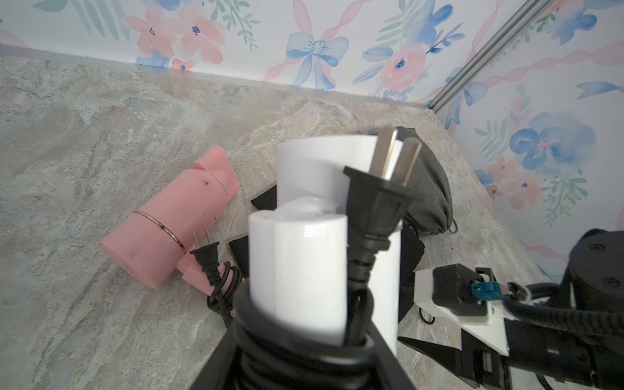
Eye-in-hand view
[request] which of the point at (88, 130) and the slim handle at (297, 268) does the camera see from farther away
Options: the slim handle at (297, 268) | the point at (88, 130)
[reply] the point at (88, 130)
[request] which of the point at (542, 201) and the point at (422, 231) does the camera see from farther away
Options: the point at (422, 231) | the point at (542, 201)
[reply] the point at (542, 201)
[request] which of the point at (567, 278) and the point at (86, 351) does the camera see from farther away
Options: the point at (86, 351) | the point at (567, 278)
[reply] the point at (86, 351)
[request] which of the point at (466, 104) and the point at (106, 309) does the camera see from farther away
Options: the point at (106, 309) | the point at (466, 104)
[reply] the point at (466, 104)
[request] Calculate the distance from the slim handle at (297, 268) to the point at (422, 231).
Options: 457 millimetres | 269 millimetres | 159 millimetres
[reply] 457 millimetres
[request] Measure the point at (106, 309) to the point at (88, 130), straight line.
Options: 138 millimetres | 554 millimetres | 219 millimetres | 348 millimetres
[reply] 219 millimetres
